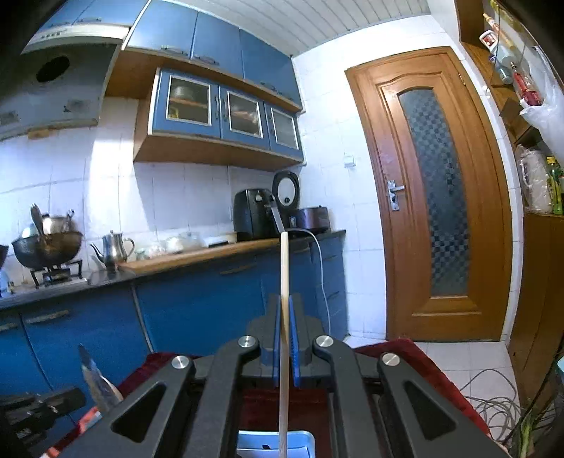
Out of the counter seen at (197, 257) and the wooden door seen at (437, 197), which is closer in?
That would be the counter.
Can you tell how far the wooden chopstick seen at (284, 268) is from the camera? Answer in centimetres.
Close to 13.6 centimetres.
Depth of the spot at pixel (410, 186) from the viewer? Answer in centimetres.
The spot at pixel (410, 186) sits about 105.8 centimetres away.
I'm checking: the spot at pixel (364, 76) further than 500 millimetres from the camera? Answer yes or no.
Yes
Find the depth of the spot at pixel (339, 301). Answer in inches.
Approximately 52.9 inches.
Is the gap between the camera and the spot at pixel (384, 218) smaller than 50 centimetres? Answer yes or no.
No
